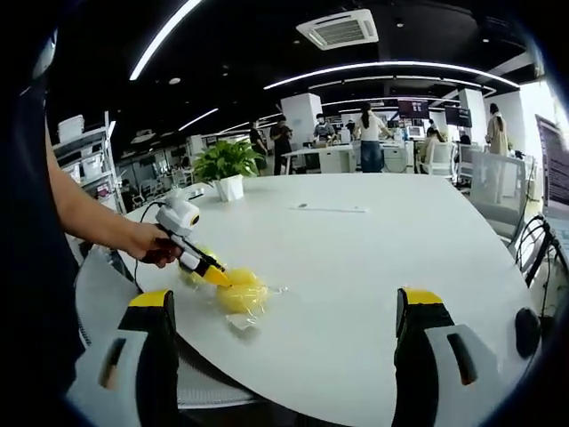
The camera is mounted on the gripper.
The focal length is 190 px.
The round white table seen at column 373, row 258 has a depth from the camera of 37 centimeters.
The spot at pixel column 363, row 59 appears at a camera distance of 261 centimeters.
Comparing the thin dark strip seen at column 329, row 209 and the block seen at column 242, row 294, the more distant object is the thin dark strip.
Between the spot at pixel column 419, row 259 and the spot at pixel column 241, row 356, the object deeper in the scene is the spot at pixel column 419, row 259.
The range from the camera to the spot at pixel column 390, row 280 is 29 centimeters.
The nearer to the camera, of the spot at pixel column 443, row 171 and the spot at pixel column 307, row 189, is the spot at pixel column 307, row 189.
